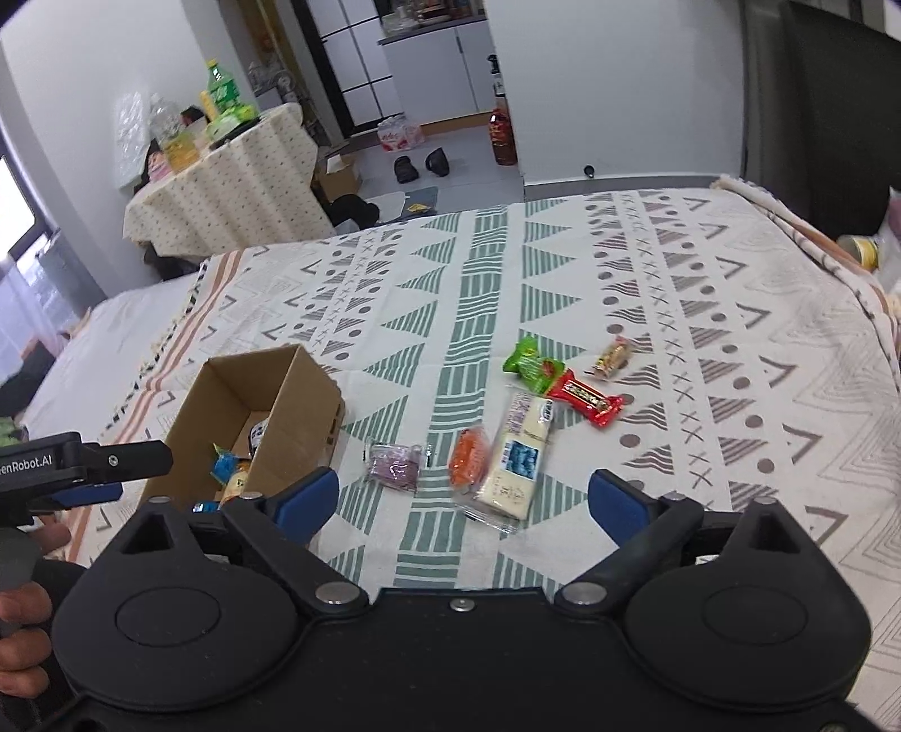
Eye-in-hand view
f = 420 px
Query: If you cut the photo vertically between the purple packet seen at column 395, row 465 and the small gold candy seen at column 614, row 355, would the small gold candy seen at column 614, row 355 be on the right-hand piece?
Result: Yes.
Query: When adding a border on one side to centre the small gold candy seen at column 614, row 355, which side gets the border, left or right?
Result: Right.
